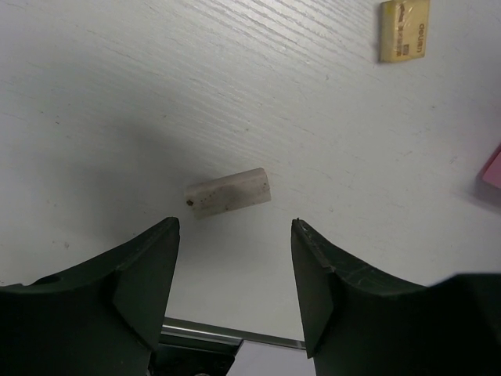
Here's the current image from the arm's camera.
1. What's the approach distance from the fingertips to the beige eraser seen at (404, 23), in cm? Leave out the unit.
9.7
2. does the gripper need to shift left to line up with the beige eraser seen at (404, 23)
No
